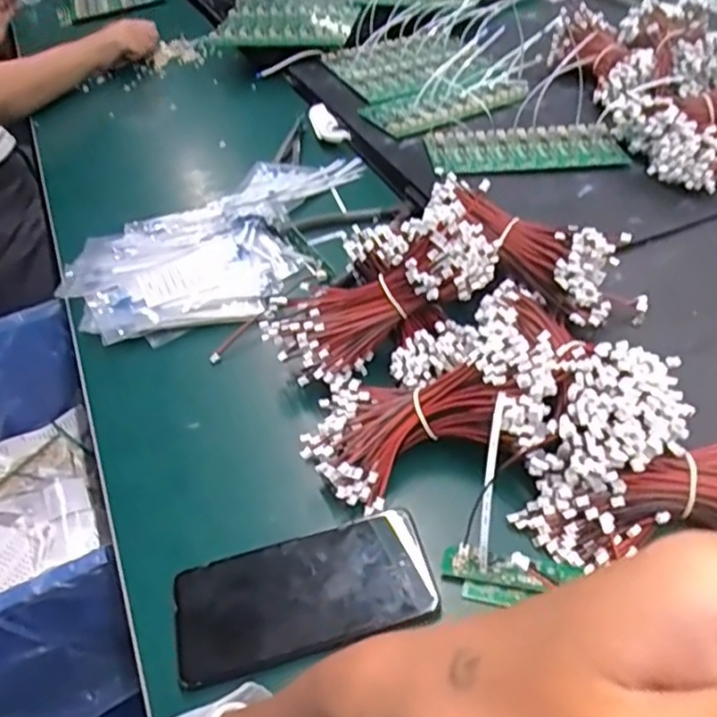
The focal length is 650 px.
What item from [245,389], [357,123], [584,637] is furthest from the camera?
[357,123]

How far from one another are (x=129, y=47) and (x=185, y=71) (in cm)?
7.9

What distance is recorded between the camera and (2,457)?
0.85 metres

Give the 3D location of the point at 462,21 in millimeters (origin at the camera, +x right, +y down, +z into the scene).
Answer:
(131, -426, 818)

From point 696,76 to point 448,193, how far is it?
0.34m

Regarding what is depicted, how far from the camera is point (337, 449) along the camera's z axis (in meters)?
0.43

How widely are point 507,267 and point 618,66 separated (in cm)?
36.2

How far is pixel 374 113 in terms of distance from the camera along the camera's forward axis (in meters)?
0.72

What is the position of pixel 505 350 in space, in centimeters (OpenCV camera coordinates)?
(9.4, -0.5, 41.6)

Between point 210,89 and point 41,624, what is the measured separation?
680 mm

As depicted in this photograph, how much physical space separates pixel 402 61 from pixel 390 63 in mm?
18

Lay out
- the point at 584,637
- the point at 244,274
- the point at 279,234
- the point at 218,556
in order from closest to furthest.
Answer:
1. the point at 584,637
2. the point at 218,556
3. the point at 244,274
4. the point at 279,234

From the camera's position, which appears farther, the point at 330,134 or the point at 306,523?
the point at 330,134

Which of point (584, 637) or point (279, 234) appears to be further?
point (279, 234)

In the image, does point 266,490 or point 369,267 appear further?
point 369,267

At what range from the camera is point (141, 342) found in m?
0.55

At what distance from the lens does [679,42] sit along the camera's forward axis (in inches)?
26.09

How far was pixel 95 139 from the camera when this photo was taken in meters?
0.82

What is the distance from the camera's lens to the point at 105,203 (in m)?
0.81

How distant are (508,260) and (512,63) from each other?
0.36 metres

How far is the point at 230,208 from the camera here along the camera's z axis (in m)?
0.65

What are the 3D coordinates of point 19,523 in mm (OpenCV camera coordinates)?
(-400, 195, 762)

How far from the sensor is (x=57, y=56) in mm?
823
